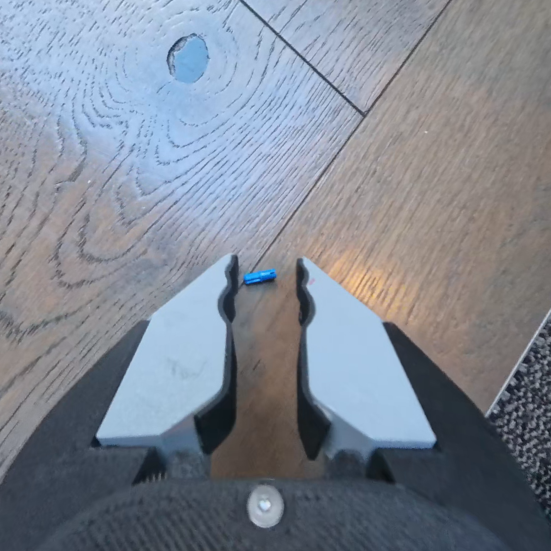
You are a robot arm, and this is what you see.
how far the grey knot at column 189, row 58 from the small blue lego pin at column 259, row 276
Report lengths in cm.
~10.9cm

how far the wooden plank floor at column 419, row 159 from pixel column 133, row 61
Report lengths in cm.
~15.4cm

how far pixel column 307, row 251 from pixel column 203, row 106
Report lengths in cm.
~8.7cm

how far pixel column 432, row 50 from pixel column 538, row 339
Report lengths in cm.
~18.4cm

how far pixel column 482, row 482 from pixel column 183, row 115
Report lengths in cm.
~17.0cm

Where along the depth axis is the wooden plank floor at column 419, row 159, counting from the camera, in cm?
The wooden plank floor at column 419, row 159 sits about 18.0cm away.

